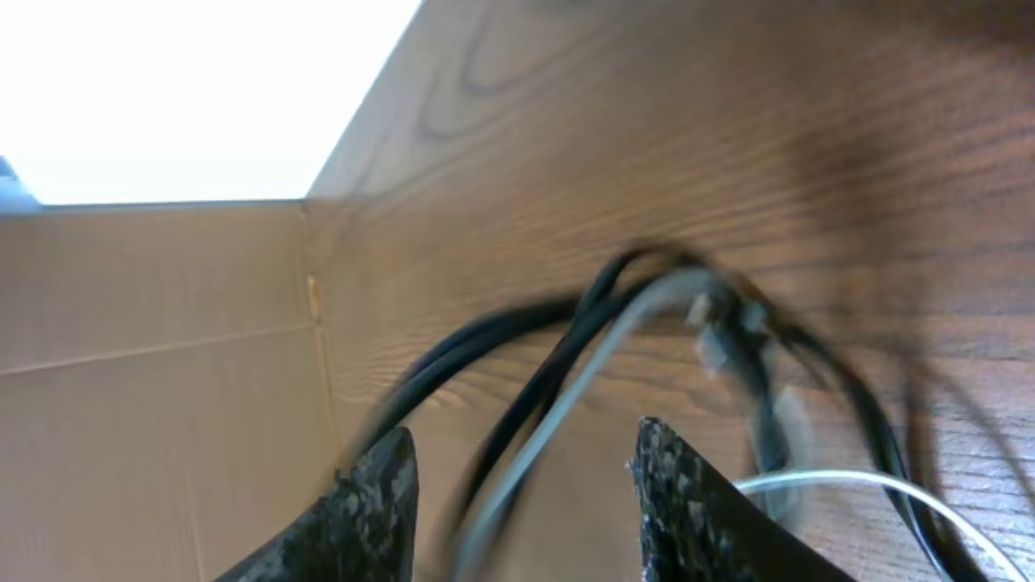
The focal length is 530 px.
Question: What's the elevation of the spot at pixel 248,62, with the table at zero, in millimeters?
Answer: 119 millimetres.

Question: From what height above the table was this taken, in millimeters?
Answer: 203 millimetres.

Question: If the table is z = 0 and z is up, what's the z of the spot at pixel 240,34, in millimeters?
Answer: 129 millimetres.

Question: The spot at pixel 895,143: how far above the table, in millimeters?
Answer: 0 millimetres.

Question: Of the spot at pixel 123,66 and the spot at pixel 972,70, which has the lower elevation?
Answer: The spot at pixel 972,70.

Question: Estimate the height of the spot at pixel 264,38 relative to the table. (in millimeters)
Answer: 110 millimetres.

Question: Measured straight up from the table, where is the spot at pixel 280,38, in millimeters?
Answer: 97 millimetres.

